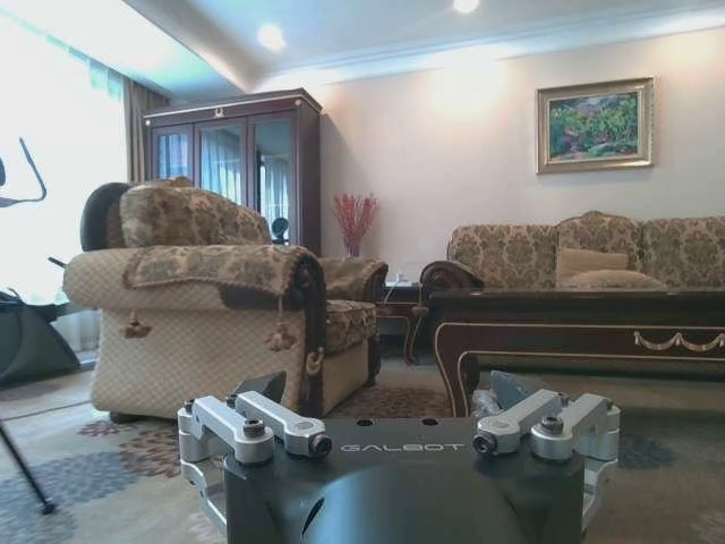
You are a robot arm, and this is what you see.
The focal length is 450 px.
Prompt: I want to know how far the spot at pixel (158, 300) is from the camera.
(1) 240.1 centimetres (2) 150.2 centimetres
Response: 2

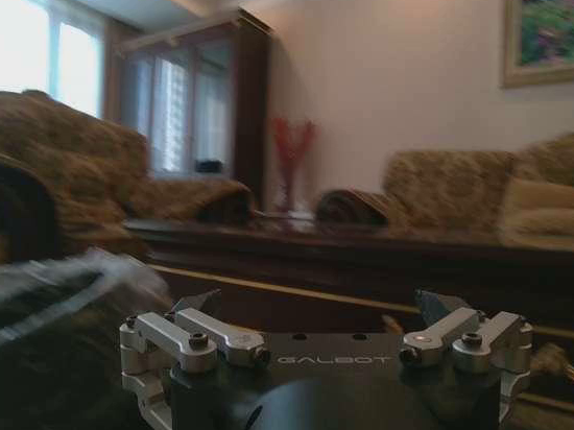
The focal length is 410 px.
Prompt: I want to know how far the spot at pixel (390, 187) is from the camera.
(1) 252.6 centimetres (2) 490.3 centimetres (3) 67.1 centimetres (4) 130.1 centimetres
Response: 1

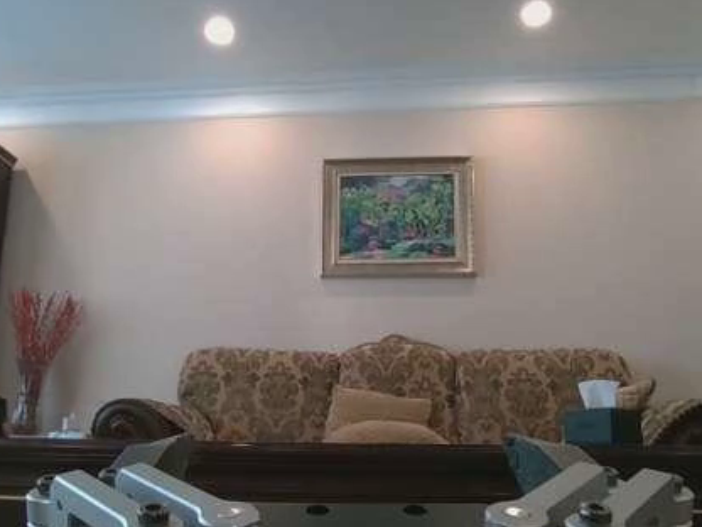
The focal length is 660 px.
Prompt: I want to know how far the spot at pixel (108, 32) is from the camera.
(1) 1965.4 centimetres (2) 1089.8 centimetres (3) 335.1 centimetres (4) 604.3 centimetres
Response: 3

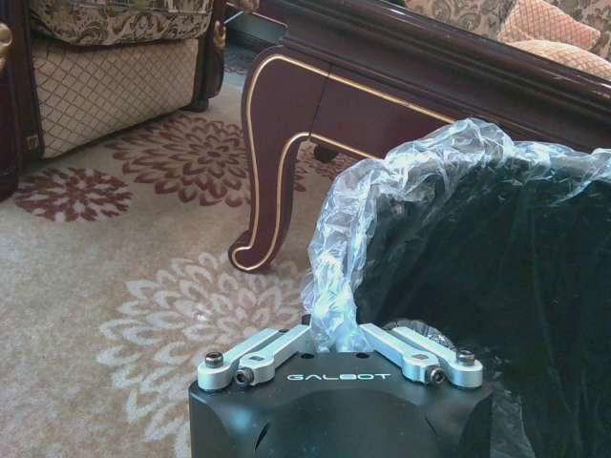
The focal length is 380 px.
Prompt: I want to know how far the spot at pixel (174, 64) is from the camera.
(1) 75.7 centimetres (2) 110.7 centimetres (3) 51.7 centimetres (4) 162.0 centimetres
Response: 2

